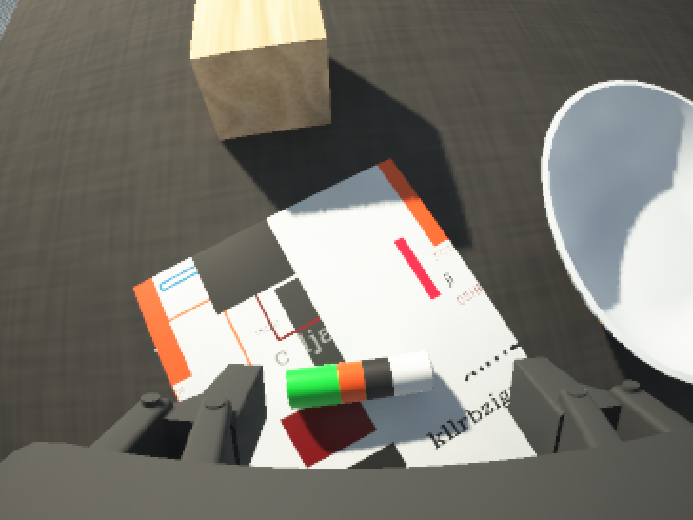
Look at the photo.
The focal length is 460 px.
Which object has the greater depth, the battery located at (358,380) or the bowl located at (669,231)?
bowl
Which object has the greater depth, the cube located at (261,54) or the surface at (615,6)?
surface at (615,6)
Which object has the greater depth, the book located at (339,307) or the surface at (404,168)?
surface at (404,168)
In terms of depth, which comes first from the camera: the surface at (452,138) or the surface at (216,284)?
surface at (216,284)
please estimate depth for the surface at (436,279)
Measure in cm. Leave out the unit.
18.0
